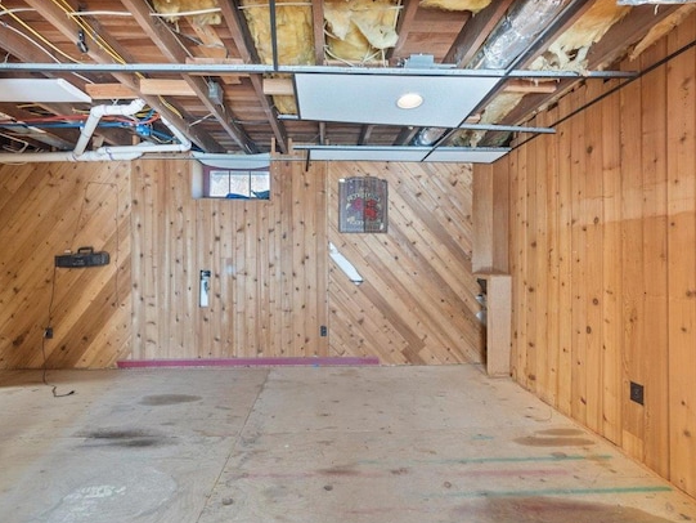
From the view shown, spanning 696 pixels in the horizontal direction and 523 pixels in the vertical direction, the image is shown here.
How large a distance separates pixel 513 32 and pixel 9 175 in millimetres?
5110

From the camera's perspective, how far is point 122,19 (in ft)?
6.32

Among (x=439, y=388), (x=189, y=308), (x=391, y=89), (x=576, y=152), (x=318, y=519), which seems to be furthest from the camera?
(x=189, y=308)

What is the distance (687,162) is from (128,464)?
360 cm

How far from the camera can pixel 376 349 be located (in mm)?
4155

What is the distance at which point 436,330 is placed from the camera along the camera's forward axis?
4.19 metres

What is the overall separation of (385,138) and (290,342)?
2.50 meters

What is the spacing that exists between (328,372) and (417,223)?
1958 millimetres

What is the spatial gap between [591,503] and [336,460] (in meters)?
1.37

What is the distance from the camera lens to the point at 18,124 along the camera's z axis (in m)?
3.04

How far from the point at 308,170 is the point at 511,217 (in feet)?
7.38

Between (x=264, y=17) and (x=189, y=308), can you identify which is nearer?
(x=264, y=17)

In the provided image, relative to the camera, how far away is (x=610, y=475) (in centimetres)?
211

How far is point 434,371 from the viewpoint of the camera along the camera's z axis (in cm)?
394

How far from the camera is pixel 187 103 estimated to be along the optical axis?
292 cm

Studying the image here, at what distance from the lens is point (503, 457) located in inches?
89.6

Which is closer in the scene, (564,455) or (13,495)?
(13,495)

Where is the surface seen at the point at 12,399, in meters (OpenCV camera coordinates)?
(-2.99, 1.23, 3.09)

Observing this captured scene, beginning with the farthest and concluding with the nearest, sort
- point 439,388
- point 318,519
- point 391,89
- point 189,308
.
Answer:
1. point 189,308
2. point 439,388
3. point 391,89
4. point 318,519

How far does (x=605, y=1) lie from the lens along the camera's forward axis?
1.78 m

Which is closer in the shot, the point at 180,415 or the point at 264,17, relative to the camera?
the point at 264,17

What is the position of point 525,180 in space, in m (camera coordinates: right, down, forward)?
(1.67, -0.76, 3.41)

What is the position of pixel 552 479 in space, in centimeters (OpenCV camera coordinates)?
(116, 124, 208)
